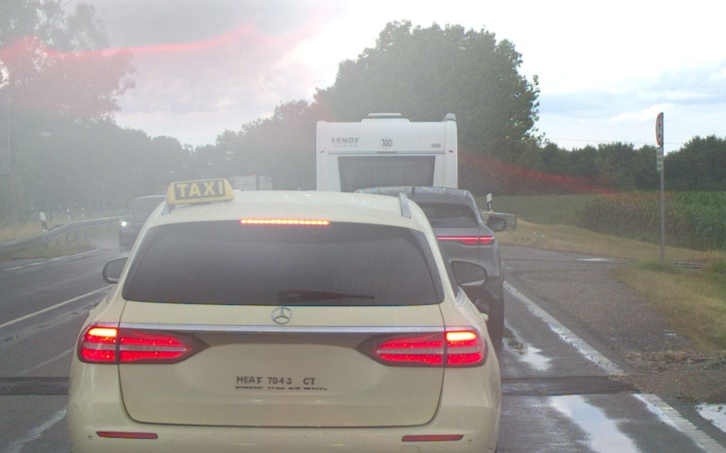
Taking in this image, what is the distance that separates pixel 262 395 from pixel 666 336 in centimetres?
1414

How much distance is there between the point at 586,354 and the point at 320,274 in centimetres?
1085

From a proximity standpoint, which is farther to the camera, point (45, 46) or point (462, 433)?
point (45, 46)

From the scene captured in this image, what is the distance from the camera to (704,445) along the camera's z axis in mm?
11707

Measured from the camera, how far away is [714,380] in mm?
15271

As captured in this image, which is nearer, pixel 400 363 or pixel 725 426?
pixel 400 363

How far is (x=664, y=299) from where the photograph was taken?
92.5ft

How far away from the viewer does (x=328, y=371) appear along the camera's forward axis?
762 cm

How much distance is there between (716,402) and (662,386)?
71 centimetres

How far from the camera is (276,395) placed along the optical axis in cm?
760

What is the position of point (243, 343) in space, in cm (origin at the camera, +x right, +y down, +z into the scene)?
(-46, 44, 759)

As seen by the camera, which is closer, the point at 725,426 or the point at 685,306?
the point at 725,426

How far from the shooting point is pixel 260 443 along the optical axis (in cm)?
754

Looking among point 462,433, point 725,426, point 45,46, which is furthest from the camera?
point 45,46

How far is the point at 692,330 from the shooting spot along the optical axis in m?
21.5

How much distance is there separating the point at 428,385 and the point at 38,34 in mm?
59214

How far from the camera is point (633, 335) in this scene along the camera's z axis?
21.2m

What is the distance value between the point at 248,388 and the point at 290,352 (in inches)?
8.5

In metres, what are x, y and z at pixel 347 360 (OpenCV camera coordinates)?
(-0.06, 0.51, 7.60)

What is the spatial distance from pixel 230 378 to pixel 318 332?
1.26 feet

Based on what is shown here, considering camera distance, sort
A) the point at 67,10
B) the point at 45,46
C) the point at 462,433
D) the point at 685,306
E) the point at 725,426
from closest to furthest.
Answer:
the point at 462,433 < the point at 725,426 < the point at 685,306 < the point at 45,46 < the point at 67,10

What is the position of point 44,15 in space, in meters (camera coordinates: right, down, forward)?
(-12.45, -8.20, 77.87)

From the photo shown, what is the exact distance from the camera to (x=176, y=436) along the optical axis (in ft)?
25.0
